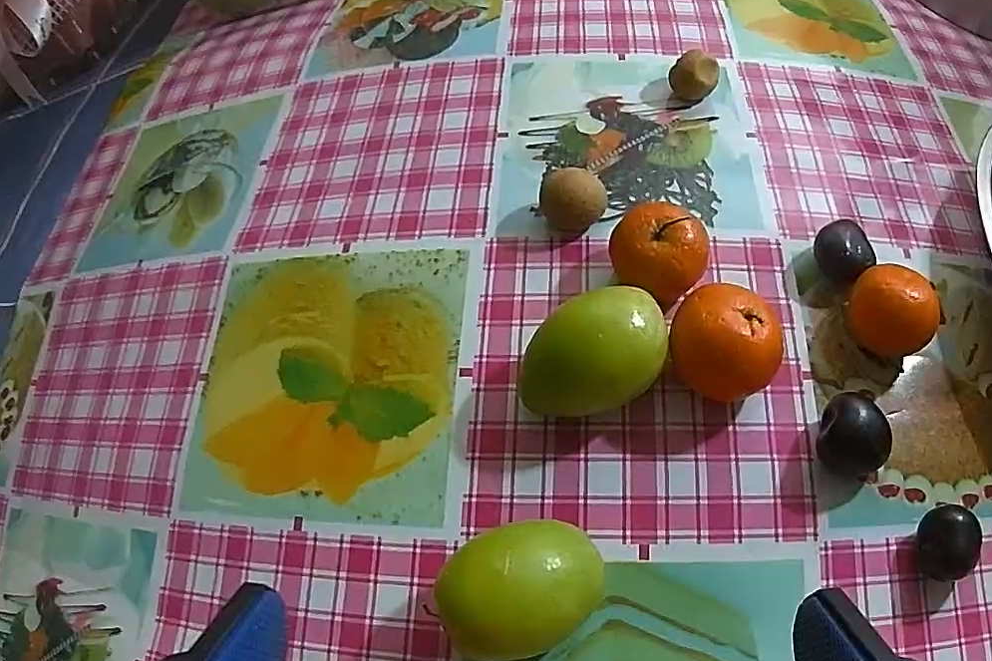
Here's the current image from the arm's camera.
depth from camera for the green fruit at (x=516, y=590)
Looks like 16.0 cm.
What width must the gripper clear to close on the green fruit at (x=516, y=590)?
About 4.8 cm.
